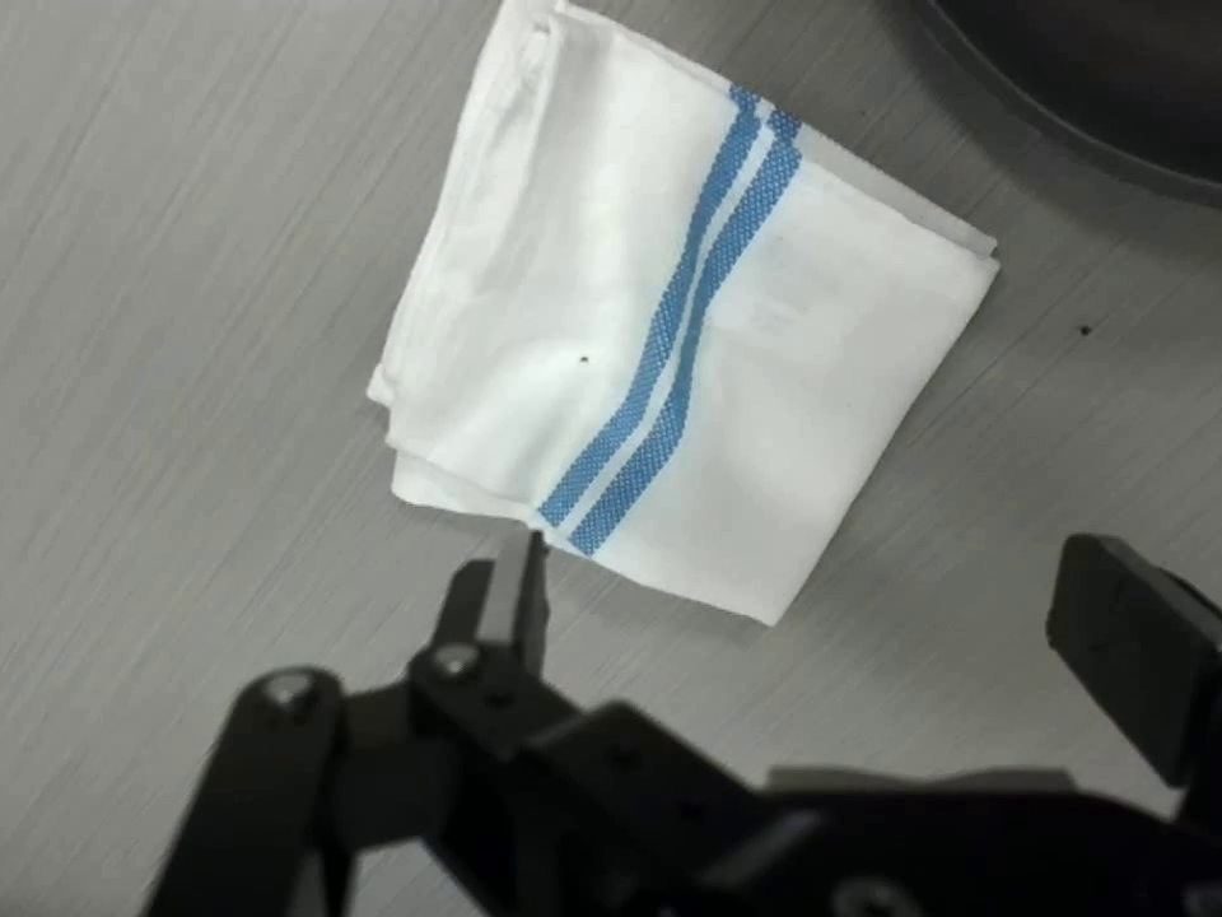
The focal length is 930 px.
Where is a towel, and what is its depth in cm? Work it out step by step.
Location: (690, 301)
Edges: (432, 223), (884, 449)
Apparent size = √((884 - 432)² + (449 - 223)²) = 505 px
Actual size ≈ 16.0 cm
Distance = focal length × actual size / apparent size = 930 × 16.0 / 505 = 29.5 cm
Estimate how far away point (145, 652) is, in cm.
35.5
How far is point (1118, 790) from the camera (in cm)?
39.9
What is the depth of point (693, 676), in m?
0.368
